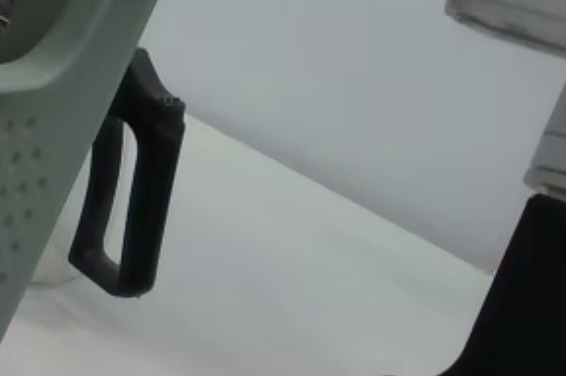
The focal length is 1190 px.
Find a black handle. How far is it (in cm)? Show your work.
Location: (145, 108)
Endpoints: (107, 290), (155, 70)
Apparent size = sqrt((155 - 107)**2 + (290 - 70)**2) = 225 px
Physical size ~ 10.0 cm
Depth = focal length * physical size / apparent size = 1190 * 10.0 / 225 = 52.9 cm
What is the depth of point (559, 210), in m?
0.345
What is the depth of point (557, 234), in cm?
34.3
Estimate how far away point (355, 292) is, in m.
0.725
